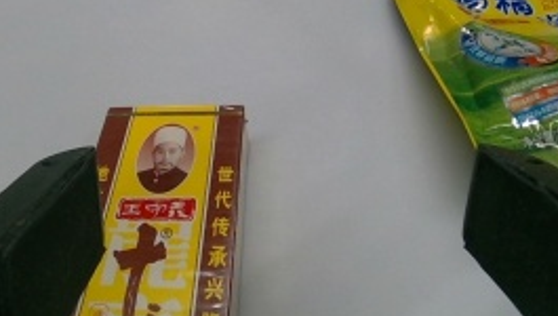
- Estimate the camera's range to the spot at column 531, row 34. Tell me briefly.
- Roughly 0.222 m from the viewpoint.
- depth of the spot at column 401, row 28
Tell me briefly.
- The camera is 0.252 m from the spot at column 401, row 28.
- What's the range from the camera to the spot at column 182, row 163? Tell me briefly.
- Close to 0.172 m.
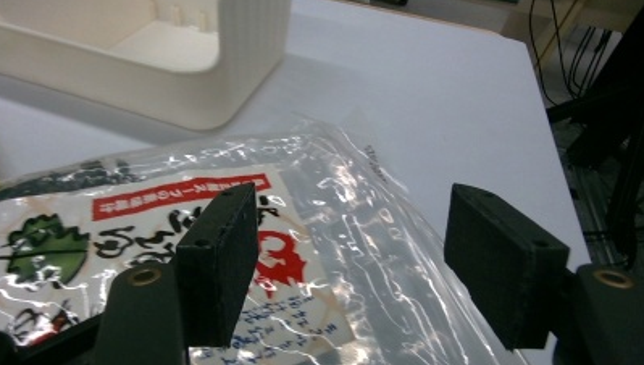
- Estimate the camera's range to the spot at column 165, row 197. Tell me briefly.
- Roughly 0.182 m from the viewpoint.
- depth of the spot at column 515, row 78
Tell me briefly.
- The camera is 0.317 m from the spot at column 515, row 78.
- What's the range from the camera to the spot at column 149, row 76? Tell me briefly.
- Close to 0.193 m.
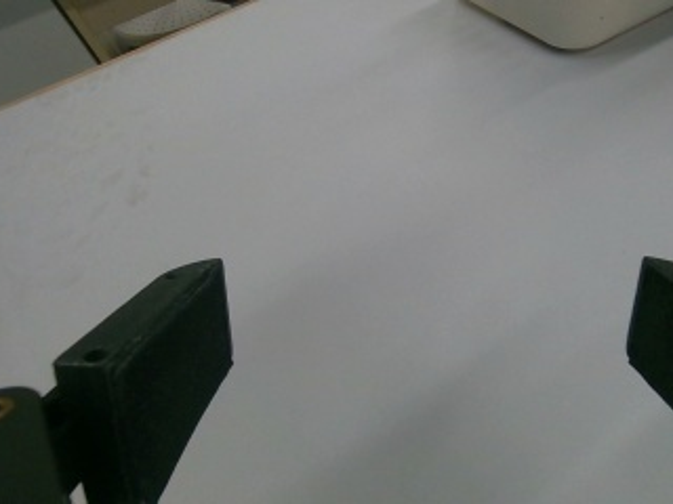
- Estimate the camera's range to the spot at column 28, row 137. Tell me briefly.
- Roughly 0.334 m from the viewpoint.
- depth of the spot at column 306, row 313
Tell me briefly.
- The camera is 0.187 m from the spot at column 306, row 313.
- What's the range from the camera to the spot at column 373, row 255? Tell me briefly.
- Close to 0.197 m.
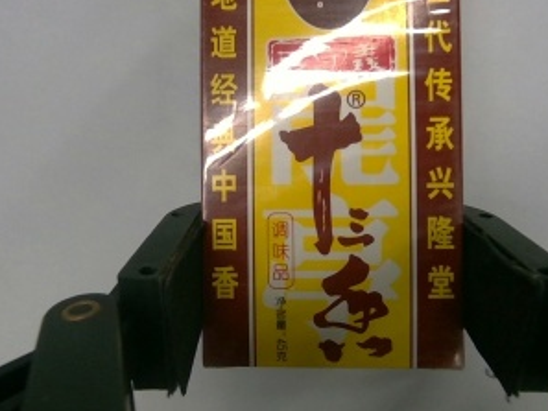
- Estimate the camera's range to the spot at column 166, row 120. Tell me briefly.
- Roughly 0.124 m from the viewpoint.
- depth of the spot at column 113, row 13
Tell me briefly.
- The camera is 0.128 m from the spot at column 113, row 13.
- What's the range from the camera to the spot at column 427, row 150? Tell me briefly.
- Close to 0.077 m.
